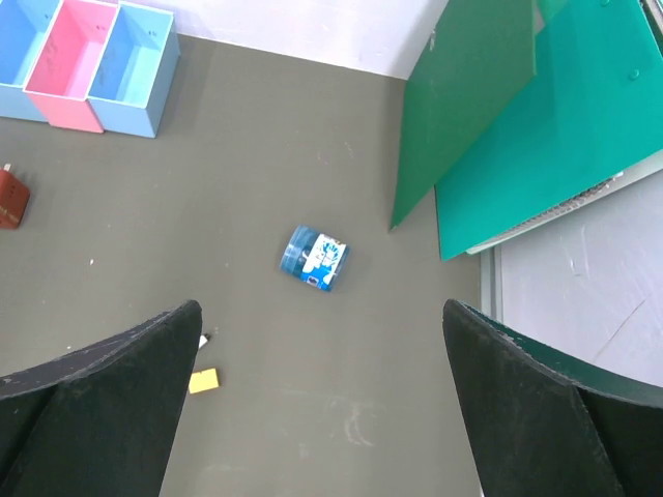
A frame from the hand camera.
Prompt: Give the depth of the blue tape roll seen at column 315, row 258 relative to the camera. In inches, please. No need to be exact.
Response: 19 inches.

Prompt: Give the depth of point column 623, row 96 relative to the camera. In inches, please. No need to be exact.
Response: 14 inches.

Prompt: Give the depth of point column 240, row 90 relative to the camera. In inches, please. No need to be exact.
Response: 25 inches.

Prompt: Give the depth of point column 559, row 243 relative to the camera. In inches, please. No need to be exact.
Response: 20 inches.

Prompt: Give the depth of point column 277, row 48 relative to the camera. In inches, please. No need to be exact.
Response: 26 inches.

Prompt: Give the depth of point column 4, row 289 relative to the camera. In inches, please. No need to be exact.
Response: 19 inches.

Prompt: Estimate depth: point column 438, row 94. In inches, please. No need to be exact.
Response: 19 inches.

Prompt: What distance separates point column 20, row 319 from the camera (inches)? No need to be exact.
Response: 19 inches.

